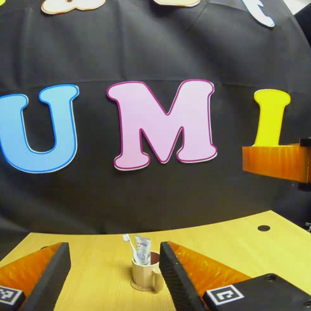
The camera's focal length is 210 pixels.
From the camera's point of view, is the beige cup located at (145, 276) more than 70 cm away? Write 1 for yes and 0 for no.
0

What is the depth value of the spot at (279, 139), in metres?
approximately 0.727 m

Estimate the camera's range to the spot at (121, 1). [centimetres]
approximately 55.4 cm

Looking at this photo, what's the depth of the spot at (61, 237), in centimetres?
approximately 71.6 cm

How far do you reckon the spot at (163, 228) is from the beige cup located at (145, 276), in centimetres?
approximately 34.5 cm

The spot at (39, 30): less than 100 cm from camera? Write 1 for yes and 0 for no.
1

